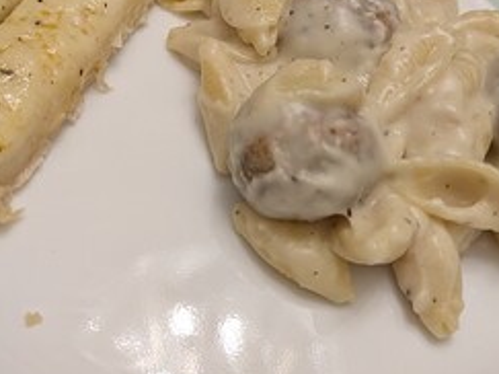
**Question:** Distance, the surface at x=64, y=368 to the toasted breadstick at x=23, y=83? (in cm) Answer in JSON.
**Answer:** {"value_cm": 8.6}

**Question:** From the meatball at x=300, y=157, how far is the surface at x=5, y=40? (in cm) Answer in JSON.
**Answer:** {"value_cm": 9.8}

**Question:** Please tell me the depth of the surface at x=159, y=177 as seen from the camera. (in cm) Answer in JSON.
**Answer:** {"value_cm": 44.5}

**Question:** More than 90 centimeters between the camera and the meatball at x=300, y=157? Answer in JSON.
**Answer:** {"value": false}

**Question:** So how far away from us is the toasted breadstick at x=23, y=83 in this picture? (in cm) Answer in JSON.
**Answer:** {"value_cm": 43.1}

